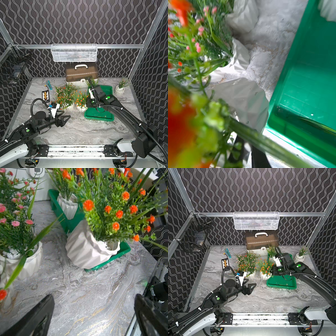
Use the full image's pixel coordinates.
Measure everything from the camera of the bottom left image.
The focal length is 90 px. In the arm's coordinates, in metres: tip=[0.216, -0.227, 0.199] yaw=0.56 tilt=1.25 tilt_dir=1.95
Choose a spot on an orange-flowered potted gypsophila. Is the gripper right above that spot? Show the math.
Orange-flowered potted gypsophila: pixel (86, 251)
Where the gripper would land: (57, 322)
Gap right in the image ~ -0.001 m
Gap up in the image ~ 0.085 m
Image right, in the arm's axes = (cos(yaw), sin(yaw)) = (cos(0.56), sin(0.56)) = (0.847, 0.531)
Image up, in the arm's axes = (-sin(yaw), cos(yaw)) = (-0.531, 0.847)
Move = gap right * image right + gap up * image up = -0.001 * (0.847, 0.531) + 0.085 * (-0.531, 0.847) = (-0.046, 0.071) m
Goal = tip + move = (0.216, -0.227) + (-0.046, 0.071) = (0.170, -0.156) m
Distance to move = sqrt((-0.046)**2 + 0.071**2) = 0.085 m
Lined up (within 0.02 m)? 0.085 >= 0.02, so no
